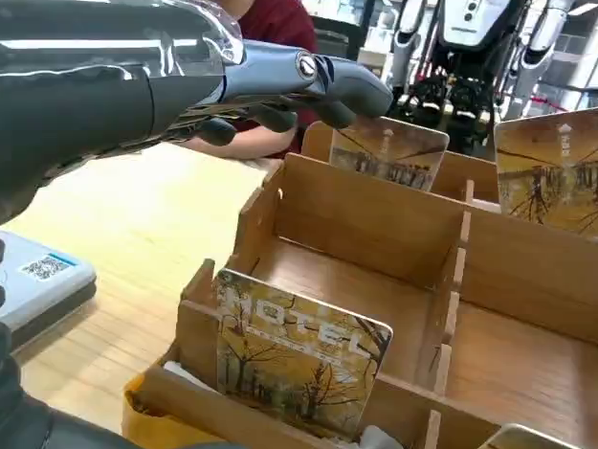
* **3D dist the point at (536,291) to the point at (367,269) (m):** 0.087
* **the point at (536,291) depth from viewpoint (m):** 0.213
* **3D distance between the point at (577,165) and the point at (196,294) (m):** 0.173
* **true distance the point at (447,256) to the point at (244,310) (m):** 0.131
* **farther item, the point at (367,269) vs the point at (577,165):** point at (367,269)
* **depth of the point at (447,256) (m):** 0.221
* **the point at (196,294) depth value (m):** 0.166
